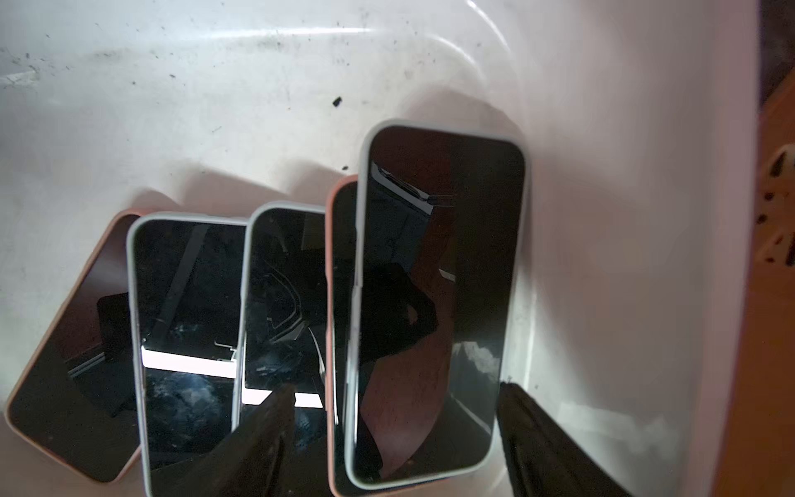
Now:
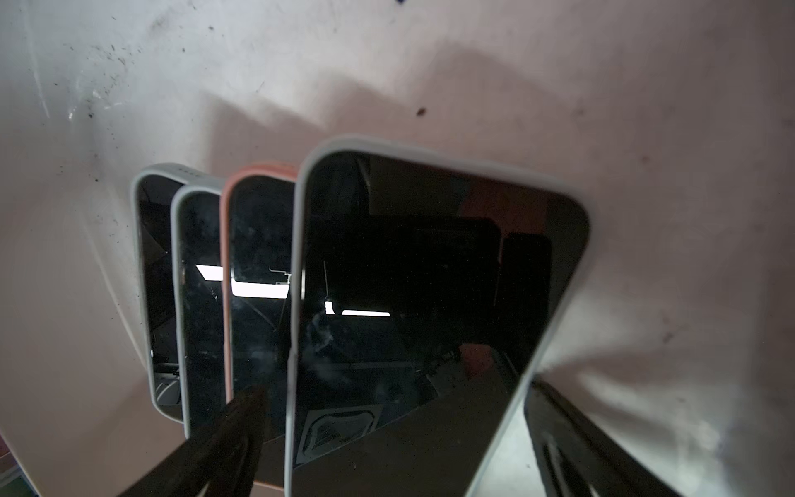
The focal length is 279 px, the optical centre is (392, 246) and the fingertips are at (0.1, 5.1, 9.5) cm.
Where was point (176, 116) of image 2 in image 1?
[104, 132]
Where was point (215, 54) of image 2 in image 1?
[173, 95]
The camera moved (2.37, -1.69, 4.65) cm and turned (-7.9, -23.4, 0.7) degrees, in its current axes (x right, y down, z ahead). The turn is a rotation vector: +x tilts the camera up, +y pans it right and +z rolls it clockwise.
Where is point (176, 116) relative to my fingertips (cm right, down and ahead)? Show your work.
Same point in image 1: (104, 132)
Lens distortion: small
Corrected for the turn = (104, 132) rotated by (7.9, 23.4, -0.7) degrees = (267, 123)
Parallax in x = 267 − 176 = 91 px
Pixels from centre = 267 − 392 = -125 px
Depth = (focal length × move right − pixels from centre × move ahead) ÷ parallax = (279 × 2.37 − (-125) × 4.65) ÷ 91 = (661.23 − (-581.25)) ÷ 91 = 1242.48 ÷ 91 = 13.7 cm
Right of the camera ≈ -10.7 cm
Down from the camera ≈ -5.9 cm
From the fingertips = (right, down, depth) − fingertips = (-10.7, -5.9, 13.7) − (0.1, 5.1, 9.5) = (-10.8, -11.0, 4.2) cm
Between the fingers? no
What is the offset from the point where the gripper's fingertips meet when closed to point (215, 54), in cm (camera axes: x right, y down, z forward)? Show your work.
Same point in image 1: (173, 95)
Lens distortion: small
Corrected for the turn = (173, 95) rotated by (7.9, 23.4, -0.7) degrees = (308, 80)
Parallax in x = 308 − 215 = 93 px
Pixels from centre = 308 − 392 = -84 px
Depth = (focal length × move right − pixels from centre × move ahead) ÷ parallax = (279 × 2.37 − (-84) × 4.65) ÷ 93 = (661.23 − (-390.6)) ÷ 93 = 1051.83 ÷ 93 = 11.3 cm
Right of the camera ≈ -7.2 cm
Down from the camera ≈ -7.3 cm
From the fingertips = (right, down, depth) − fingertips = (-7.2, -7.3, 11.3) − (0.1, 5.1, 9.5) = (-7.3, -12.4, 1.8) cm
Between the fingers? no
